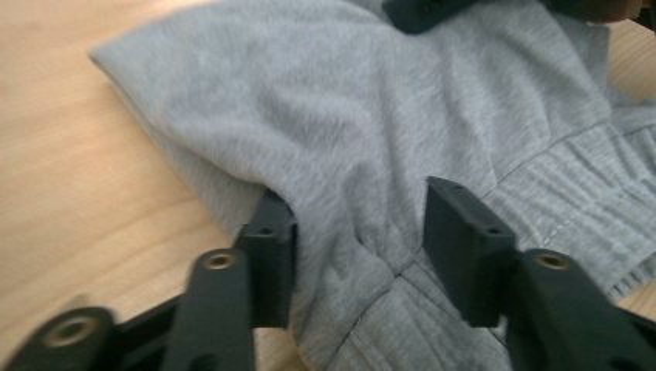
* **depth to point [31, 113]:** 155 mm.
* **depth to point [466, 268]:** 77 mm.
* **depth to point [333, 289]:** 97 mm.
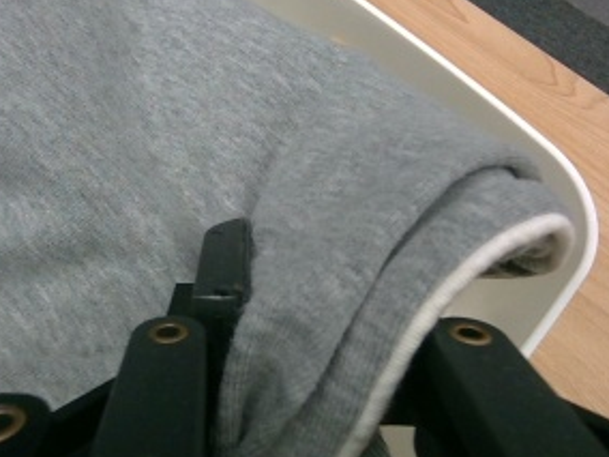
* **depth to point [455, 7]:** 332 mm.
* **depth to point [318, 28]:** 211 mm.
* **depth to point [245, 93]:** 124 mm.
